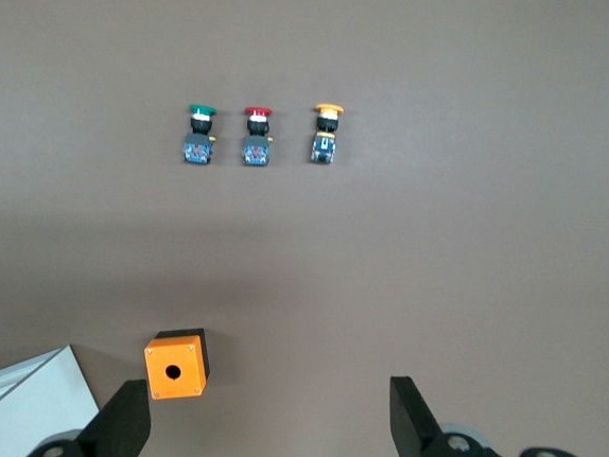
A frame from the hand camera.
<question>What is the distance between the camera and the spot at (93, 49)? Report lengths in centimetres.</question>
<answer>Around 56.8 centimetres.</answer>
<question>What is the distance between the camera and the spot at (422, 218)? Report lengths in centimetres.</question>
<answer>Around 61.1 centimetres.</answer>
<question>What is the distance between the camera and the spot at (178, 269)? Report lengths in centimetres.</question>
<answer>Around 61.1 centimetres.</answer>
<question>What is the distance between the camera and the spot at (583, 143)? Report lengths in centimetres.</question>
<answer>Around 60.2 centimetres.</answer>
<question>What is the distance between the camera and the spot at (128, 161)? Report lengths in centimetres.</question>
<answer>Around 58.9 centimetres.</answer>
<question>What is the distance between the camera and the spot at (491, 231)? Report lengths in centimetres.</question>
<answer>Around 61.5 centimetres.</answer>
